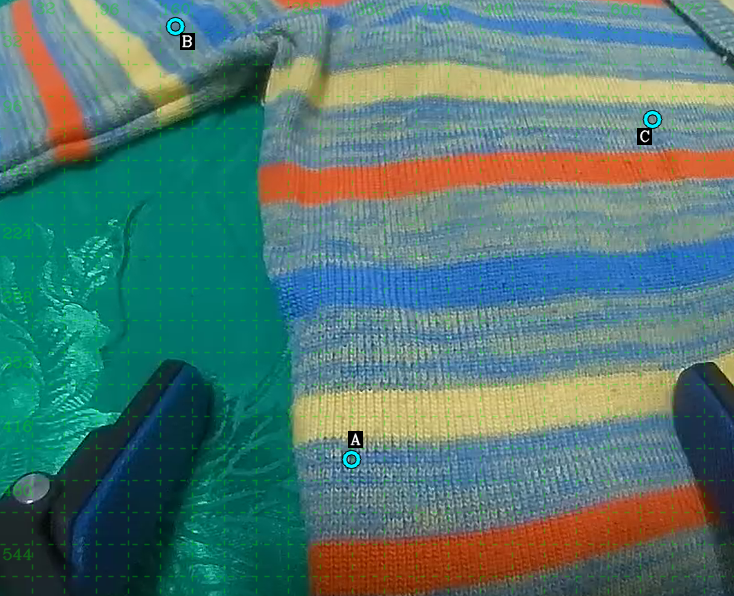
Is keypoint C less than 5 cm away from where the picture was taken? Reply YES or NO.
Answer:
NO
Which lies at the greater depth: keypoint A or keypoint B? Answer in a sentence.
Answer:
Depth comparison of keypoint A and keypoint B: the farther is keypoint B.
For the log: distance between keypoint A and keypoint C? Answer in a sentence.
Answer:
Going straight from keypoint A to keypoint C covers 10.6 cm.
